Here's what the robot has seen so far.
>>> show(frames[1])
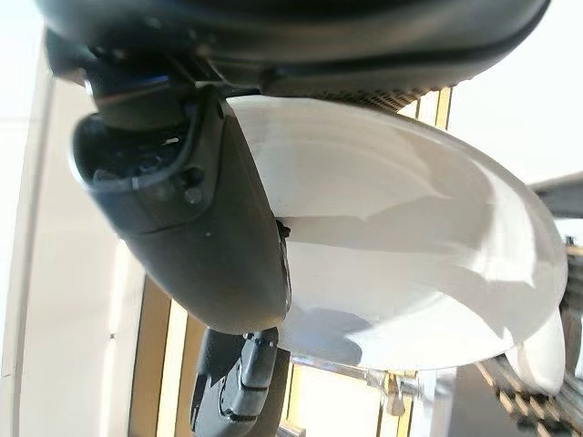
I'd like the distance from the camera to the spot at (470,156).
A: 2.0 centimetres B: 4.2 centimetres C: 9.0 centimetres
C: 9.0 centimetres
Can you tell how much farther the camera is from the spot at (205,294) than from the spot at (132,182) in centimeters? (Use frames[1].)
2.3 centimetres.
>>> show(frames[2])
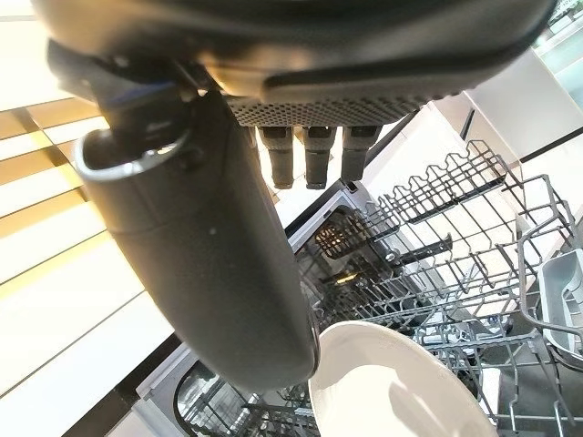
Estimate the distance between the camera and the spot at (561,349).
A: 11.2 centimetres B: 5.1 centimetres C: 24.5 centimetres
C: 24.5 centimetres
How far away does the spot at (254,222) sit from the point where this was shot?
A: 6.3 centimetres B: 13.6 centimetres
A: 6.3 centimetres
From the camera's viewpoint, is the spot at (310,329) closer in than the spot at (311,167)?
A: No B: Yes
B: Yes
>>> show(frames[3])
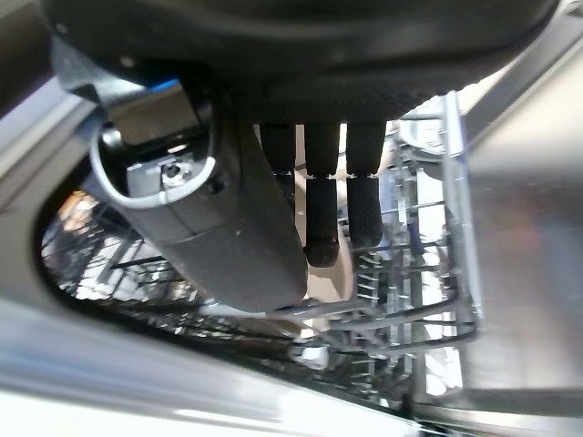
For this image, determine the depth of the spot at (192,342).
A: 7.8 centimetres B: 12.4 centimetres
A: 7.8 centimetres
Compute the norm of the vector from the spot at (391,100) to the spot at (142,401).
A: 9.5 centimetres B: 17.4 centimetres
A: 9.5 centimetres
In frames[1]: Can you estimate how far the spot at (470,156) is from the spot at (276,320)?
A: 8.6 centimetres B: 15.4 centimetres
A: 8.6 centimetres
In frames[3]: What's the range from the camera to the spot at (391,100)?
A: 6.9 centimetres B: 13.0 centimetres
A: 6.9 centimetres
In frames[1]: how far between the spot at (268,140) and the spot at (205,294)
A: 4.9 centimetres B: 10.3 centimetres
A: 4.9 centimetres
